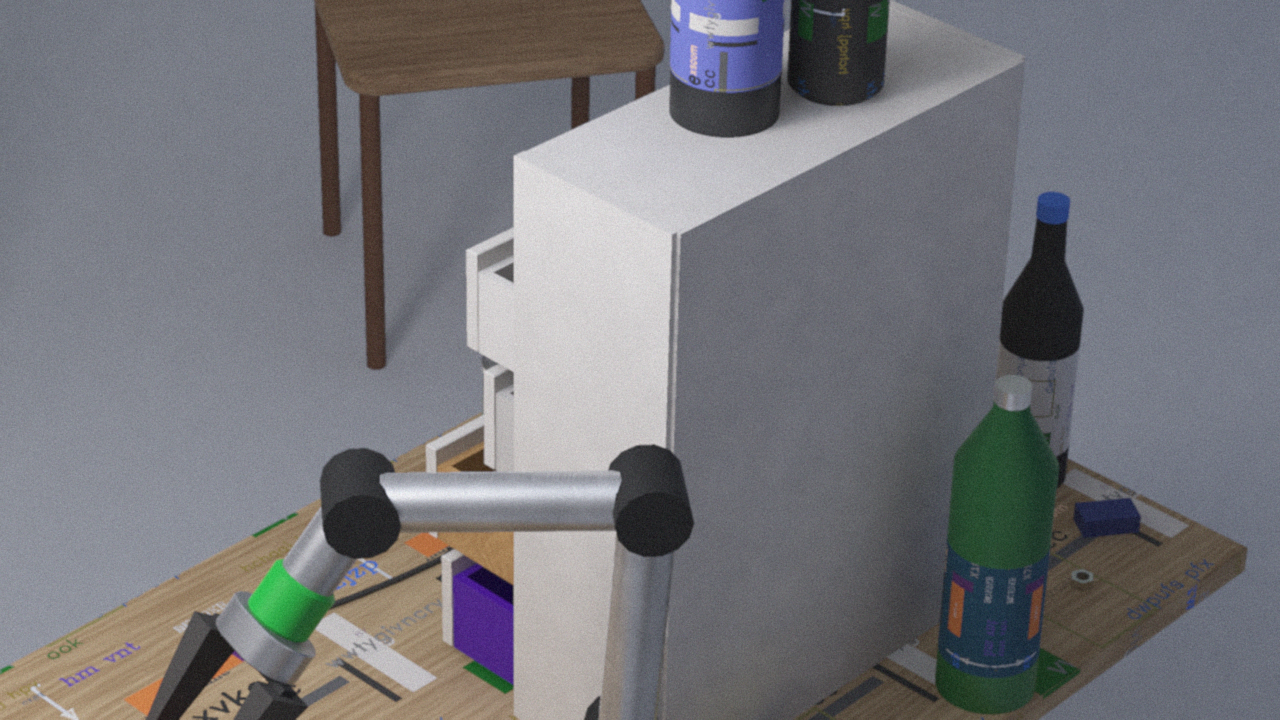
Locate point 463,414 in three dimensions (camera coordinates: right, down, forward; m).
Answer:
(-0.242, 0.075, 4.478)

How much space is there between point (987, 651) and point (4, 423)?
79.61 inches

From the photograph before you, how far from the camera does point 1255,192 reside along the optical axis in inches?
198.95

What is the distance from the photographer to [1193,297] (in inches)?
188.27

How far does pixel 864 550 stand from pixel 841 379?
199mm

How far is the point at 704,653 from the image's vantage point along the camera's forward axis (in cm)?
266.9

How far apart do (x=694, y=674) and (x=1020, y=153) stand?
260.1 cm

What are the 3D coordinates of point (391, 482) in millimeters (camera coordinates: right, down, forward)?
(-182, 90, 2385)

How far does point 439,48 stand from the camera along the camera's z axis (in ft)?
14.43

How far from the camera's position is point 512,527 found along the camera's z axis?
93.34 inches

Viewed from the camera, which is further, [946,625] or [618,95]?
[618,95]

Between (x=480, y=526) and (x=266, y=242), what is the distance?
2543 millimetres

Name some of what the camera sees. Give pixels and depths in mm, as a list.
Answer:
- bottle (1045, 327): 3009 mm

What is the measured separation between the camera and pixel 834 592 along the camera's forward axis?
278.1 cm

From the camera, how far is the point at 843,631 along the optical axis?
2817 millimetres

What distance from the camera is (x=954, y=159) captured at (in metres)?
2.65

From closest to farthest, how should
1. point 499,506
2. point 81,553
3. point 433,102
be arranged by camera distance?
point 499,506
point 81,553
point 433,102

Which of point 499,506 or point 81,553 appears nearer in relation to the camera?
point 499,506
